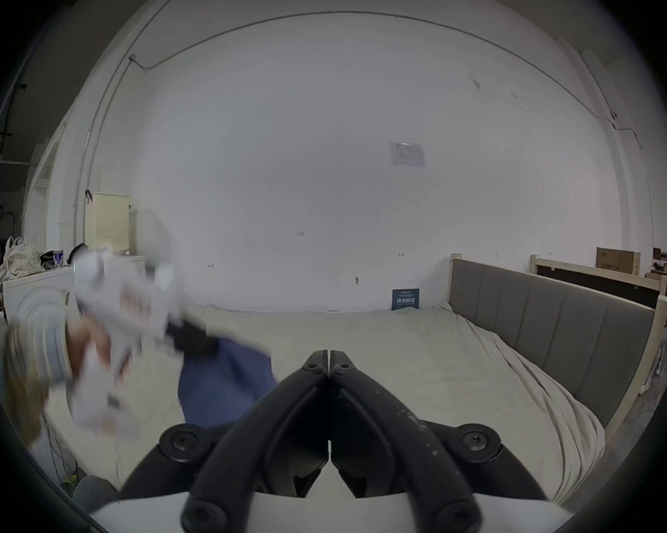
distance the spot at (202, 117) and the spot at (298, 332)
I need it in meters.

approximately 1.686 meters

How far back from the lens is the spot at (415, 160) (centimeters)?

approximately 115.3 centimeters

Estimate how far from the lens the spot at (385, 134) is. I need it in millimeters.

approximately 1136 millimeters

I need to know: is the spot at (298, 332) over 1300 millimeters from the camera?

no

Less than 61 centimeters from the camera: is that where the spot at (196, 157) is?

no

